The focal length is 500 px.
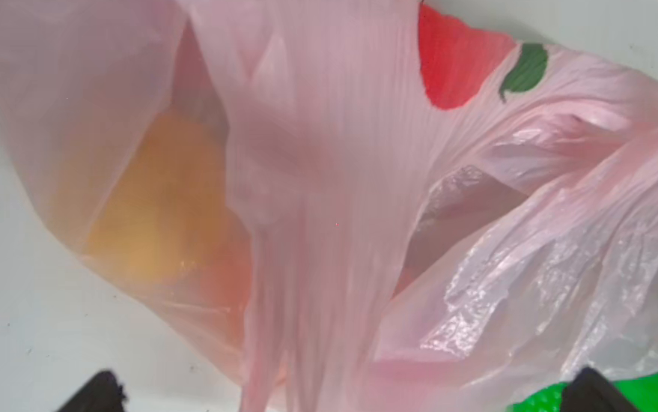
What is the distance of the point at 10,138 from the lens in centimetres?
23.1

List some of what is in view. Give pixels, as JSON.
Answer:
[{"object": "yellow-orange fruit", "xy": [163, 204]}]

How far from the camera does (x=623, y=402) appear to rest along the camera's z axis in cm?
8.7

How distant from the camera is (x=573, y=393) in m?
0.098

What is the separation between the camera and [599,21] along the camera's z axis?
1.556 ft

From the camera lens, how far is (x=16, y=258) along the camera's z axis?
23.2 centimetres

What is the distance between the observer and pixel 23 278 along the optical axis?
0.764 ft
